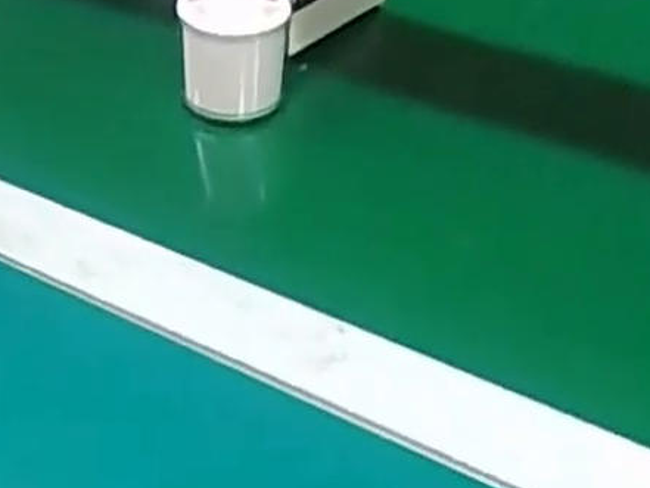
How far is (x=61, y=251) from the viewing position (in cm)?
50.8

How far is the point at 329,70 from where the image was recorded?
25.02 inches

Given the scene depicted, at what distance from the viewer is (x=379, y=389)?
0.45 meters

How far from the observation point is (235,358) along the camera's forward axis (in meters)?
0.46

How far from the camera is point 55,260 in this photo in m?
0.51

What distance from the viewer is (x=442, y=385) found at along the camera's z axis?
44.2 cm

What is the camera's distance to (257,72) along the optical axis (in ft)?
1.88

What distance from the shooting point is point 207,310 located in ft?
1.55

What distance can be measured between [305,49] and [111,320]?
0.700ft

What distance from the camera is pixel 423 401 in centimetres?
43.9

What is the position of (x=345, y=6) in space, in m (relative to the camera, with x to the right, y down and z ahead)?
(0.012, -0.136, 0.627)

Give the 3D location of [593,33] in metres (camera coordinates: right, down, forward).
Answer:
(0.217, -0.171, 0.899)

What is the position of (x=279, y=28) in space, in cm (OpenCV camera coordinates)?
(-2.3, -10.7, 54.2)
